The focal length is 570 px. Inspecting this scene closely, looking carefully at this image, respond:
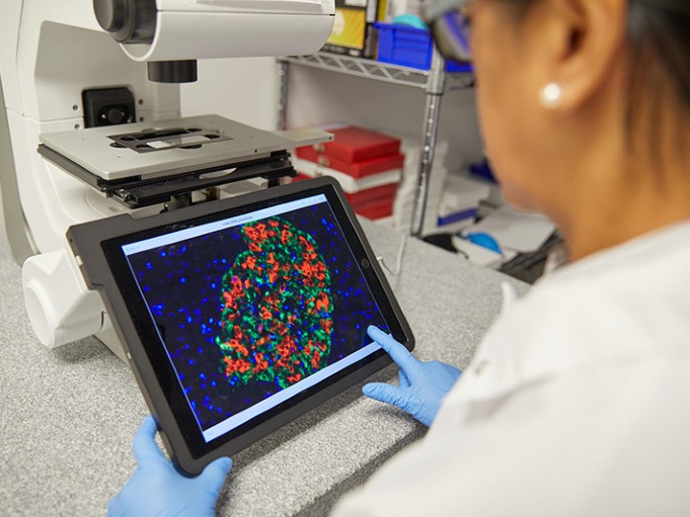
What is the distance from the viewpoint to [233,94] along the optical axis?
1534 millimetres

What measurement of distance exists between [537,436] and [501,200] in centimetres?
189

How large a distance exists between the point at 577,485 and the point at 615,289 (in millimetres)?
119

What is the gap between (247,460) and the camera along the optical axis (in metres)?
0.61

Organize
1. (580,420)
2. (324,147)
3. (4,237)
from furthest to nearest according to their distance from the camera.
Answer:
(324,147) → (4,237) → (580,420)

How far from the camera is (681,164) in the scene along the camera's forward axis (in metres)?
0.34

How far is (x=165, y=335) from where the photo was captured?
22.7 inches

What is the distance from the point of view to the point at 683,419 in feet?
1.09

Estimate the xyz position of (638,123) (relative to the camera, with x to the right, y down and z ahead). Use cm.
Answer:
(17, -8, 34)

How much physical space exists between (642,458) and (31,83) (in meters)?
0.84

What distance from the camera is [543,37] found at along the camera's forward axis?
0.36m

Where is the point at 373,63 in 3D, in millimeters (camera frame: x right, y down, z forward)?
(73, -501, 1465)

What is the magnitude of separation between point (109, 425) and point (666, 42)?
63 cm

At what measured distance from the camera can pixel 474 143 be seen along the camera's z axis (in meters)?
2.33

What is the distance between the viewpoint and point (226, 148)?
778 millimetres

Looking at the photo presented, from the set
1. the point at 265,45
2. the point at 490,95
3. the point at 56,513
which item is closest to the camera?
the point at 490,95

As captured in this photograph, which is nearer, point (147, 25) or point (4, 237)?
point (147, 25)

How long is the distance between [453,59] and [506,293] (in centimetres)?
21

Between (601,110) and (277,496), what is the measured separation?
46 centimetres

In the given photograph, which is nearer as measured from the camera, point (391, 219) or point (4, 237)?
point (4, 237)

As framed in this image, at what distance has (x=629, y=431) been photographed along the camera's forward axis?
1.09ft

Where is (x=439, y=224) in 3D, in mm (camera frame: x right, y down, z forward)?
(315, -115, 1916)

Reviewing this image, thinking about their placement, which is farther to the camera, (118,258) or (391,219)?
(391,219)
